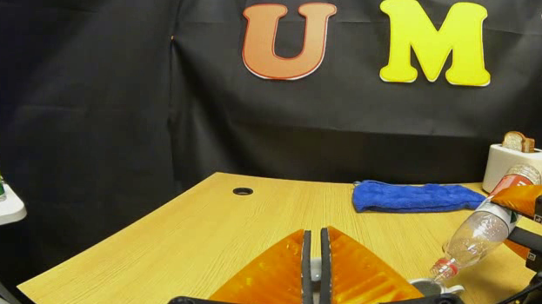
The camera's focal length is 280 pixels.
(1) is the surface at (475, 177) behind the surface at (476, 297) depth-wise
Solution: Yep.
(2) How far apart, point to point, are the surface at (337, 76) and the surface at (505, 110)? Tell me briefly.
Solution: approx 529 mm
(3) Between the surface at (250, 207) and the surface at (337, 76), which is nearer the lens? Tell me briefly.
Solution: The surface at (250, 207), by the look of it.
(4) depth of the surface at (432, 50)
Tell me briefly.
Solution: 649 mm or so.
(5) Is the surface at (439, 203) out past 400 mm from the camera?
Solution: Yep.
